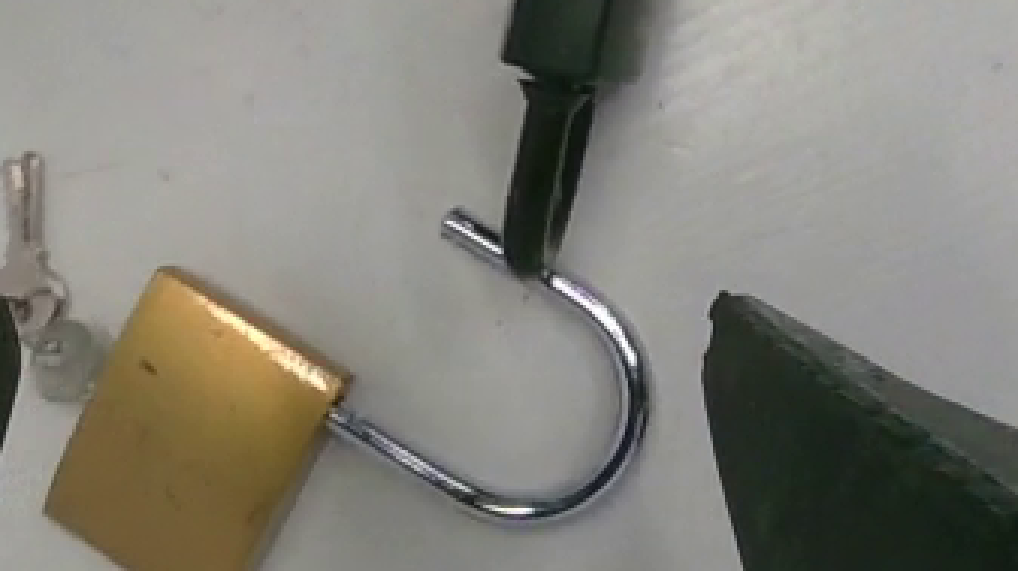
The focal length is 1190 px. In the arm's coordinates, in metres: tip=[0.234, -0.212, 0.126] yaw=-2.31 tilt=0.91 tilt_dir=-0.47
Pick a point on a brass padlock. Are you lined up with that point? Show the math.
Brass padlock: at (194, 445)
Where the gripper would land if lowered straight down: (496, 276)
Error right in the picture: about -0.071 m
Error up in the picture: about -0.040 m
Picture right, in the arm's axes = (cos(yaw), sin(yaw)) = (cos(-2.31), sin(-2.31)) = (-0.674, -0.739)
Picture up, in the arm's axes = (-sin(yaw), cos(yaw)) = (0.739, -0.674)
Move = error right * picture right + error up * picture up = -0.071 * (-0.674, -0.739) + (-0.040) * (0.739, -0.674) = (0.018, 0.079) m
New position = tip + move = (0.234, -0.212) + (0.018, 0.079) = (0.252, -0.133) m
Length of the move = sqrt(0.018^2 + 0.079^2) = 0.081 m
Lined up (within 0.02 m)? 0.081 >= 0.02, so no
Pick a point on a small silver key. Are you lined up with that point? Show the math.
Small silver key: at (19, 240)
Where the gripper would land if lowered straight down: (496, 276)
Error right in the picture: about -0.125 m
Error up in the picture: about 0.004 m
Picture right, in the arm's axes = (cos(yaw), sin(yaw)) = (cos(-2.31), sin(-2.31)) = (-0.674, -0.739)
Picture up, in the arm's axes = (-sin(yaw), cos(yaw)) = (0.739, -0.674)
Move = error right * picture right + error up * picture up = -0.125 * (-0.674, -0.739) + 0.004 * (0.739, -0.674) = (0.087, 0.090) m
New position = tip + move = (0.234, -0.212) + (0.087, 0.090) = (0.321, -0.122) m
Length of the move = sqrt(0.087^2 + 0.090^2) = 0.125 m
Lined up (within 0.02 m)? 0.125 >= 0.02, so no
